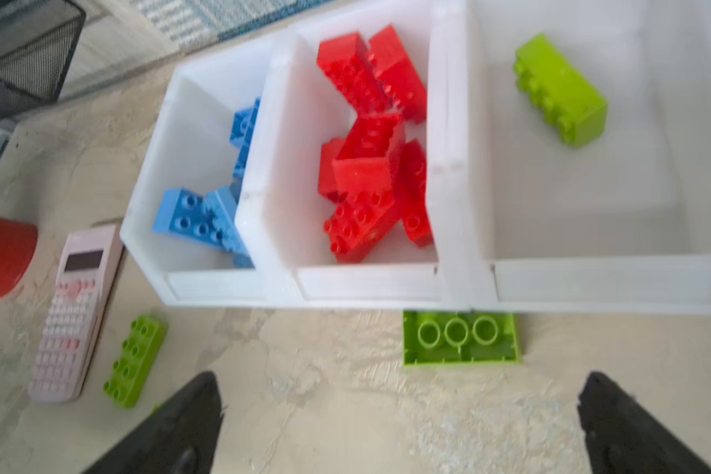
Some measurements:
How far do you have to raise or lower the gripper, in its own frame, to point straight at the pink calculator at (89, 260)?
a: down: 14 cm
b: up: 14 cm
a
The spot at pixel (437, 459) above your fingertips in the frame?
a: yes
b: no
b
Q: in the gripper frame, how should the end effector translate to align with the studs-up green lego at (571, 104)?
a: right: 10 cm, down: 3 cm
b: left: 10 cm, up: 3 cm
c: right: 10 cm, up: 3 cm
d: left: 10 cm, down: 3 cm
c
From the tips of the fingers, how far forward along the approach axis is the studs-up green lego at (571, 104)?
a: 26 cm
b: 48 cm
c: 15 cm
c
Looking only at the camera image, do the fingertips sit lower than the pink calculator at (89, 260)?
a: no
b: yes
b
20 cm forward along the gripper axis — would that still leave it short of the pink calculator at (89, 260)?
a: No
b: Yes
b
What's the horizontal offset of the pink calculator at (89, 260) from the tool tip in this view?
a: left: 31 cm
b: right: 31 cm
a
